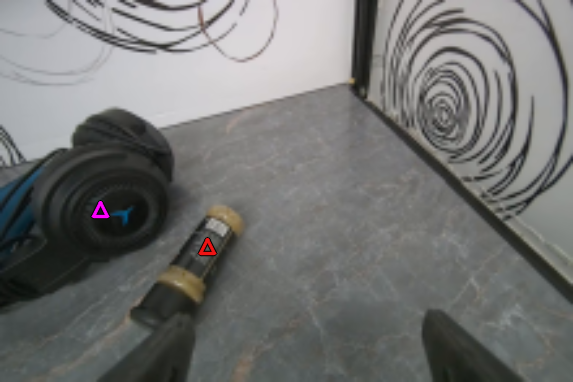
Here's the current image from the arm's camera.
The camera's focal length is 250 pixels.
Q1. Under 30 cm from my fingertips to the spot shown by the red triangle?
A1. yes

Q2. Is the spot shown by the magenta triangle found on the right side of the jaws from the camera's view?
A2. no

